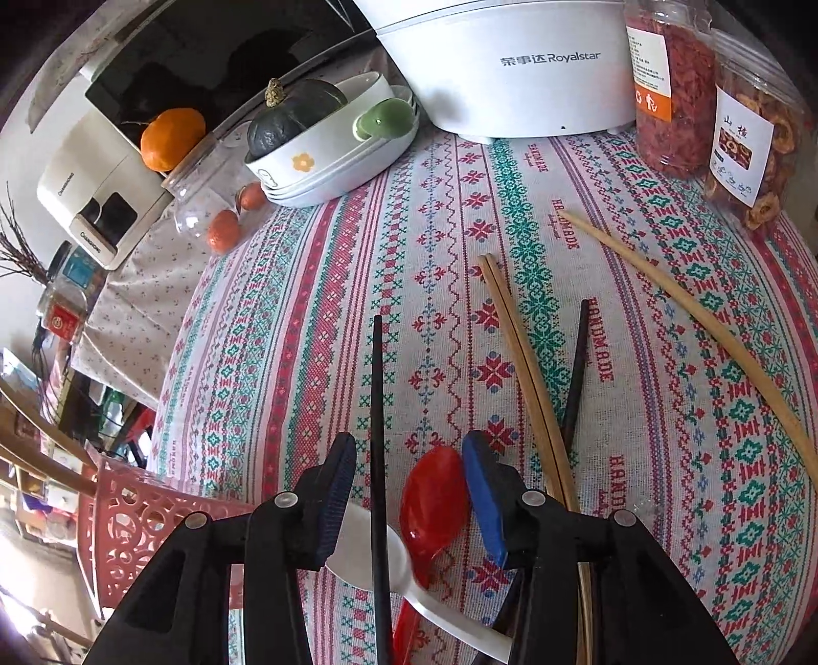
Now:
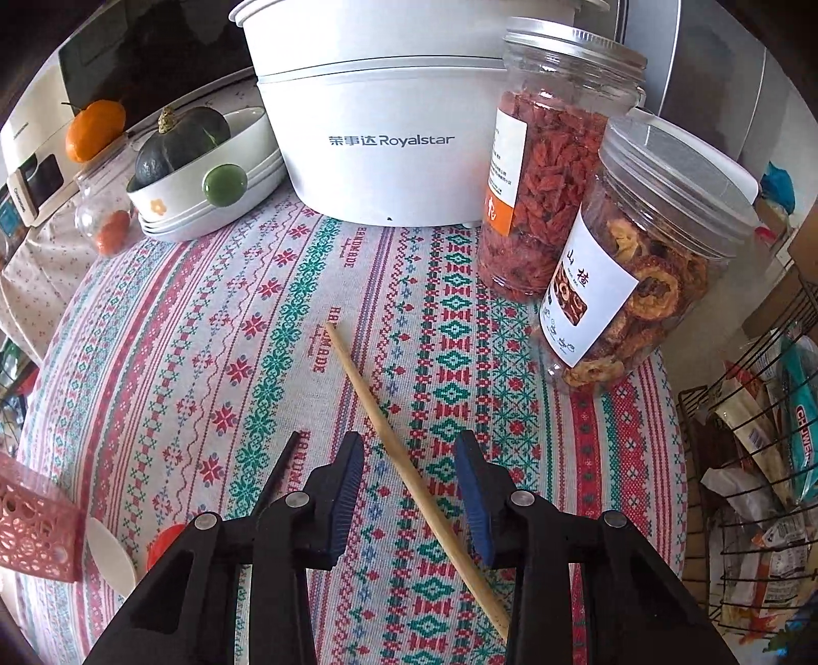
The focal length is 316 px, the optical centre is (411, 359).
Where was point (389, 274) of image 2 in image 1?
[584, 171]
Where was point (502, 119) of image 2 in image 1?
[639, 34]
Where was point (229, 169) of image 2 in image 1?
[395, 101]
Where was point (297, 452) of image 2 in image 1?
[591, 320]
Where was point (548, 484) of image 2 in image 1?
[771, 303]
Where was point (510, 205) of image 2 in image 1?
[667, 96]
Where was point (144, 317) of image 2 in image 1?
[316, 270]
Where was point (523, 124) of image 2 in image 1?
[659, 35]
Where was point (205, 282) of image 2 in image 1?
[388, 217]
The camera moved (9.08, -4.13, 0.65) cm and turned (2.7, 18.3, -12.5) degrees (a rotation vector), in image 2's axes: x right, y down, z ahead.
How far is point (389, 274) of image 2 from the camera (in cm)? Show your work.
In image 1: (584, 171)
Lens distortion: too large to triangulate
Estimated depth ≈ 18.0 cm
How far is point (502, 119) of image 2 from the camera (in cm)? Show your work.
In image 1: (639, 34)
Lens distortion: too large to triangulate
Estimated depth ≈ 9.7 cm
